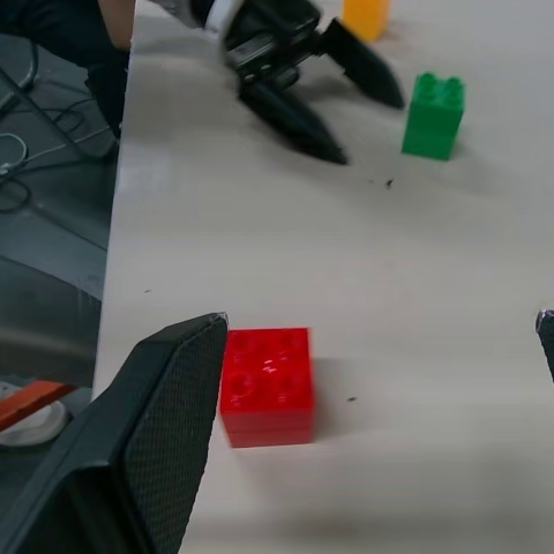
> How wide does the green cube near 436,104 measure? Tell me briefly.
Best guess: 2.9cm.
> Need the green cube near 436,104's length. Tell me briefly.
4.4cm end to end.
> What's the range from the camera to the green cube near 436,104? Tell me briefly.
Maybe 25.6cm.
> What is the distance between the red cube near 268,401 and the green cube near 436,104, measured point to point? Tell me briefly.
Approximately 19.2cm.
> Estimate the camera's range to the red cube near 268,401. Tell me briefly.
About 14.6cm.
